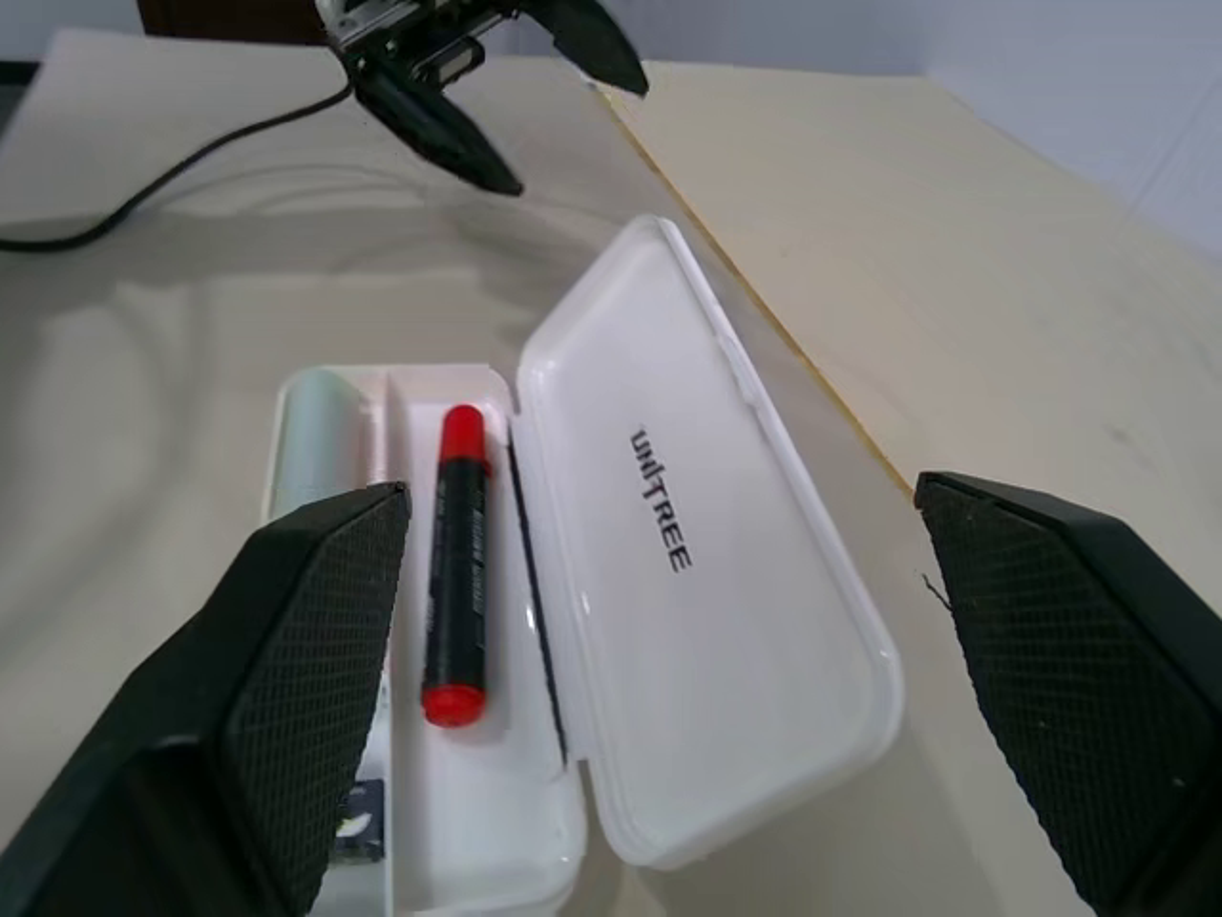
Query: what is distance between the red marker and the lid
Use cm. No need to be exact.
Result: Best guess: 7 cm.
